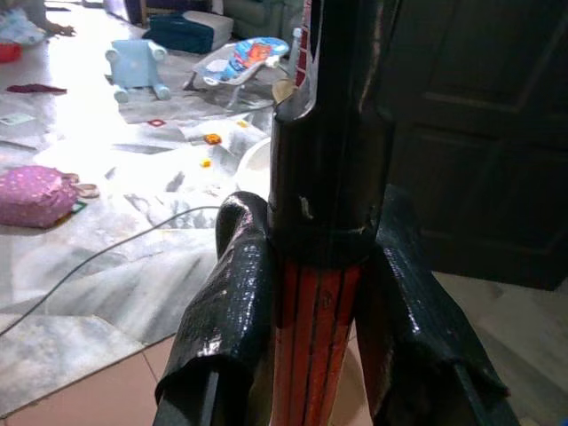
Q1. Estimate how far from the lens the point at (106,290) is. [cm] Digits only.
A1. 102.9

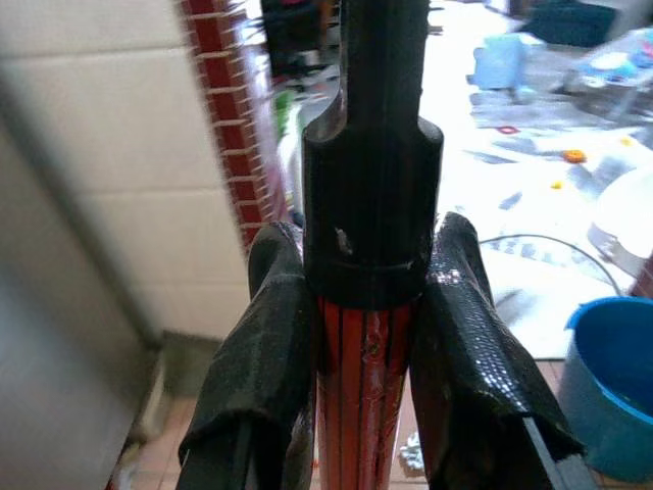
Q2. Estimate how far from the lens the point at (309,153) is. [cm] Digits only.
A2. 6.5

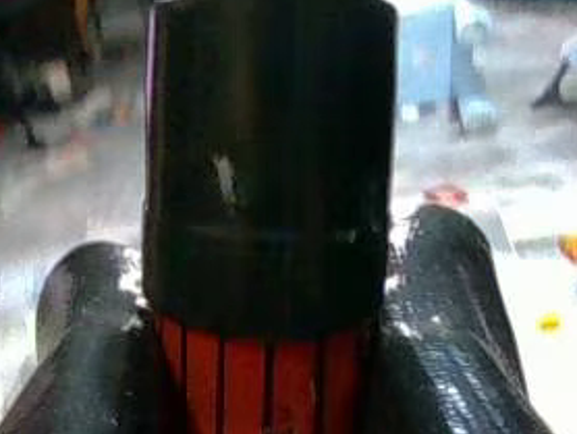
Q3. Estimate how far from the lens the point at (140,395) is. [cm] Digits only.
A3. 6.9

